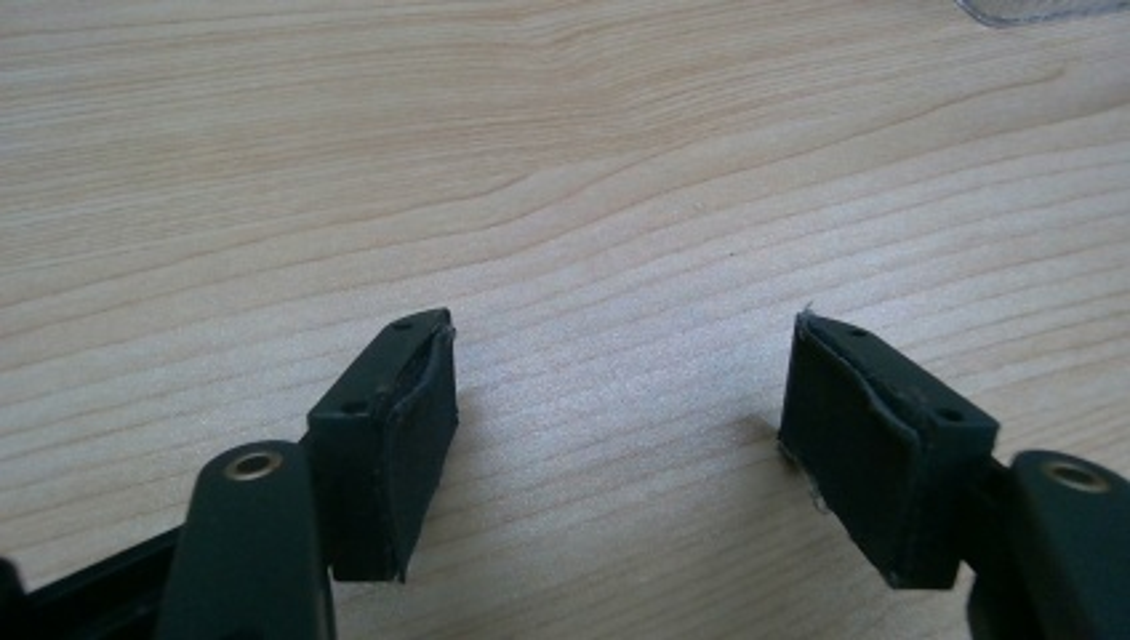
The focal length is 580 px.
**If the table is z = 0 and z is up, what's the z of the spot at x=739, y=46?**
It's 0.0 in up.

